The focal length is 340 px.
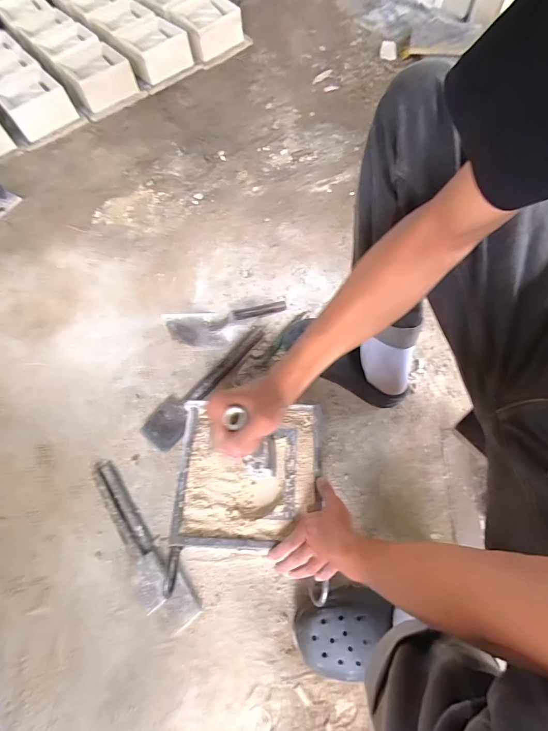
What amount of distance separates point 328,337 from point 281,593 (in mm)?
479

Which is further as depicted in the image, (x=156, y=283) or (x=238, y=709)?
(x=156, y=283)

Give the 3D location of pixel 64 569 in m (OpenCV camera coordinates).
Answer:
(-0.387, 0.377, 0.634)

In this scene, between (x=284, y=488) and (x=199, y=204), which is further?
(x=199, y=204)

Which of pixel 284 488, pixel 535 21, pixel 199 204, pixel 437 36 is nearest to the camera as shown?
pixel 535 21

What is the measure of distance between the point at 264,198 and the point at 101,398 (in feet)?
2.409

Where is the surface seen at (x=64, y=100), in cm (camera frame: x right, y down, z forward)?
(-70.9, -89.7, 116.1)

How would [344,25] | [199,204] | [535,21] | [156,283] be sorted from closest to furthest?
[535,21], [156,283], [199,204], [344,25]

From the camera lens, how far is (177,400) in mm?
743

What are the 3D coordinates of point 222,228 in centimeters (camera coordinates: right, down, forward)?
(-14.6, -38.8, 97.4)

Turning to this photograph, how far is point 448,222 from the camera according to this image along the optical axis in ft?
1.073

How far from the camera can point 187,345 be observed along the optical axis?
743 mm

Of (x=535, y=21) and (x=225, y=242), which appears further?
(x=225, y=242)

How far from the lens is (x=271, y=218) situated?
3.222ft

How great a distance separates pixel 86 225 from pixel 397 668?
3.893 feet

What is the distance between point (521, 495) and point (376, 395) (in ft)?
1.137

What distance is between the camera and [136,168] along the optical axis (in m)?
1.108

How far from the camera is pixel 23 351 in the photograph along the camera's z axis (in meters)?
0.823

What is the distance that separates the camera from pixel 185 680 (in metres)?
0.549

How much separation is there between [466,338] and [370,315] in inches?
5.13

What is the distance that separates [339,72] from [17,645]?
6.503 feet

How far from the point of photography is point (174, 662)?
1.839ft

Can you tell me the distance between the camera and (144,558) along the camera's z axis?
0.611 metres
